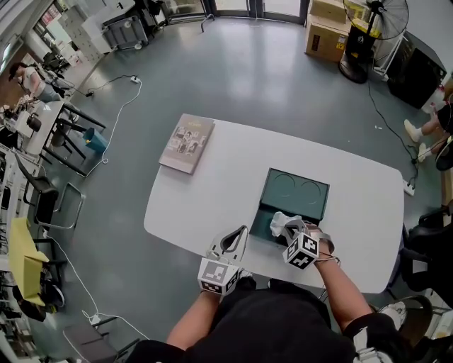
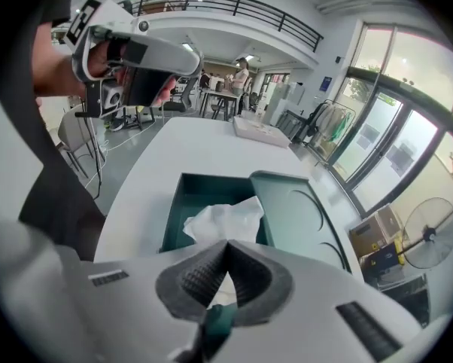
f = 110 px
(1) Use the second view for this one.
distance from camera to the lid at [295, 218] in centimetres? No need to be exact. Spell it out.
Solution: Sixteen centimetres.
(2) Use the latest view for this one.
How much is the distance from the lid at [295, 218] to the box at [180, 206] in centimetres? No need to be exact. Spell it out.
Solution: Nineteen centimetres.
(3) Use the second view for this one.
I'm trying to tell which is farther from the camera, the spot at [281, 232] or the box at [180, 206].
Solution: The box at [180, 206].
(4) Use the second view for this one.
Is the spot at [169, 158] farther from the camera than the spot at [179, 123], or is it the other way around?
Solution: The spot at [179, 123].
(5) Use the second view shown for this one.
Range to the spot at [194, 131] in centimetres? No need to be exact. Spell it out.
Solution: Forty-two centimetres.
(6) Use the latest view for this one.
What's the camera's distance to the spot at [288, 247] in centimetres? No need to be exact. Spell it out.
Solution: Twelve centimetres.
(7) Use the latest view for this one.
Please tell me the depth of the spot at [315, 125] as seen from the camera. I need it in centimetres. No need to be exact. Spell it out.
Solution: Two hundred twenty-six centimetres.
